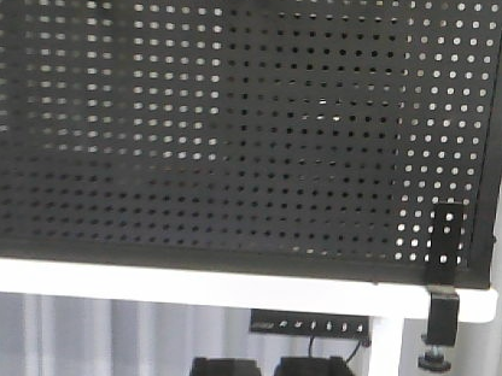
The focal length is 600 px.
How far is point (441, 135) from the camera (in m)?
0.621
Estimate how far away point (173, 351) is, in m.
1.469
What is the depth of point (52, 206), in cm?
66.1
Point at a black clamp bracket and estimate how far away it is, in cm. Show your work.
Position in the image: (449, 213)
Edge pixels: (436, 372), (448, 202)
Size in the image = sqrt((448 - 436)^2 + (372 - 202)^2) = 170 px
True size: about 18.5 cm
Depth = focal length * true size / size in the image = 600 * 18.5 / 170 = 65.3 cm
